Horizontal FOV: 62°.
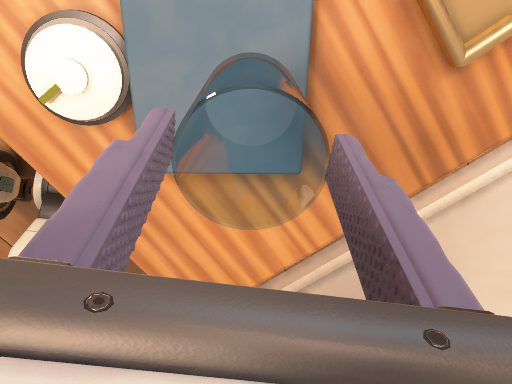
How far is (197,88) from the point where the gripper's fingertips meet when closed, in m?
0.270

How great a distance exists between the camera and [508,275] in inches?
40.38

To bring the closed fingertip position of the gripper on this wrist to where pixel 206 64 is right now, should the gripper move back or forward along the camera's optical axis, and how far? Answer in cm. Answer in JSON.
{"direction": "forward", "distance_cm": 23.6}

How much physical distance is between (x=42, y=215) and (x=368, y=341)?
0.916 m

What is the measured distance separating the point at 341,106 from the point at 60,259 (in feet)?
1.443

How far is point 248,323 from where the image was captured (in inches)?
2.82

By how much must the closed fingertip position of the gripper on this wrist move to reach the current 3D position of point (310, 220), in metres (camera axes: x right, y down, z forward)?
(0.073, 0.061, 0.358)

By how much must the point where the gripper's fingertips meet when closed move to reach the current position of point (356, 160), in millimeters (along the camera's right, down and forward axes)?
(43, 10, -31)

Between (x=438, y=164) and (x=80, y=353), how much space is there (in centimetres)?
53.5

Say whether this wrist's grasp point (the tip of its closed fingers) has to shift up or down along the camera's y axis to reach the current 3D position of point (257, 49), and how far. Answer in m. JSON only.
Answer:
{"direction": "up", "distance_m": 0.123}

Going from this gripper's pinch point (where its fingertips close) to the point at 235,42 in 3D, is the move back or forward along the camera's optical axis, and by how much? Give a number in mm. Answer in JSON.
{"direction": "forward", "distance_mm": 227}

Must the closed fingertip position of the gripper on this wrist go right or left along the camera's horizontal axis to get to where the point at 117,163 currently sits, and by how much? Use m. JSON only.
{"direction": "left", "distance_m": 0.044}

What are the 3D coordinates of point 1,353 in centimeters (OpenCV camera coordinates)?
(-3.7, 2.3, 6.1)

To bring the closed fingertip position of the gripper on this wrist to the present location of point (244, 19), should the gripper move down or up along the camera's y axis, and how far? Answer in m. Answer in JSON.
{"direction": "up", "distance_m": 0.148}

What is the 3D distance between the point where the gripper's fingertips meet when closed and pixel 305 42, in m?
0.267

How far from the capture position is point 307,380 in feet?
0.212

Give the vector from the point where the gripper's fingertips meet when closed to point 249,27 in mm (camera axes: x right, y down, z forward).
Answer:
(-5, -142, 220)

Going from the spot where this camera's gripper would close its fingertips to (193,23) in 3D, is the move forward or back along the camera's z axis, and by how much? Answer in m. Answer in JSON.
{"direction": "forward", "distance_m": 0.218}

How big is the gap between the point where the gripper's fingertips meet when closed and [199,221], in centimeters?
36.9

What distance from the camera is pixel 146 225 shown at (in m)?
0.565
